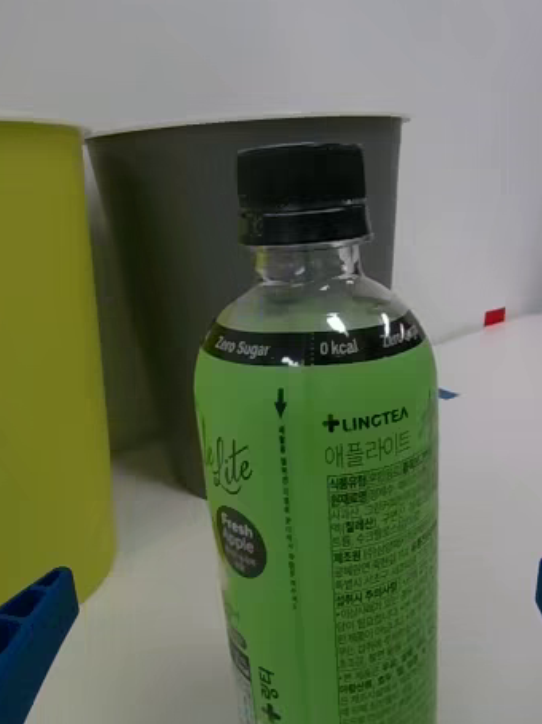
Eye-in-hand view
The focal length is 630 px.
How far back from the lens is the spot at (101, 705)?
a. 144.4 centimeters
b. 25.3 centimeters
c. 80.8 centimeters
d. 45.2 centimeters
b
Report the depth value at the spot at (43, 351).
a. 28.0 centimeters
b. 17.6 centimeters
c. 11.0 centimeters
a
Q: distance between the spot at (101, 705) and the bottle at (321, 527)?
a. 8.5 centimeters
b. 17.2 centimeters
b
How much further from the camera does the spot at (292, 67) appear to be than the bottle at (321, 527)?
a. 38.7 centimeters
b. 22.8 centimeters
a
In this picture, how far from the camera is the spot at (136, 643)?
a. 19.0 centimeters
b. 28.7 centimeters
b
